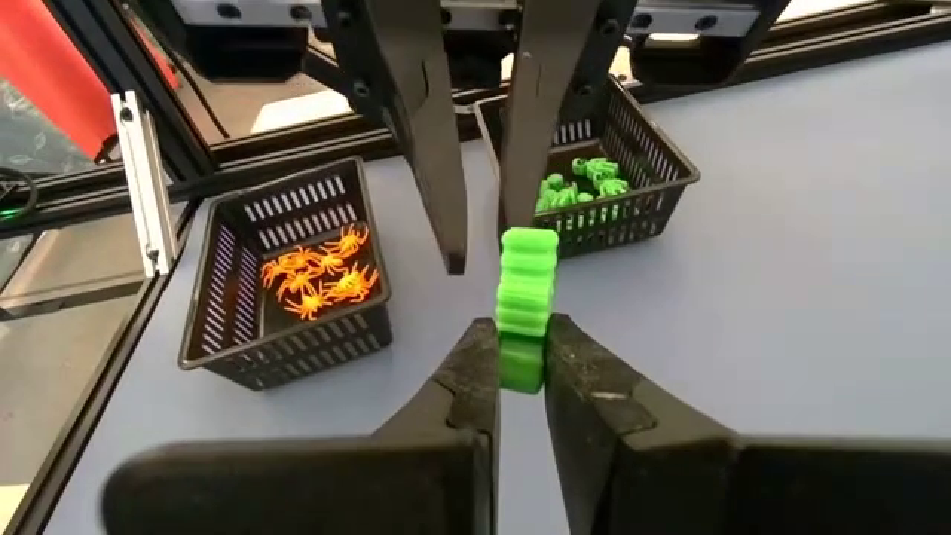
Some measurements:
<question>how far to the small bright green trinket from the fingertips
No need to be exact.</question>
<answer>around 2 cm</answer>
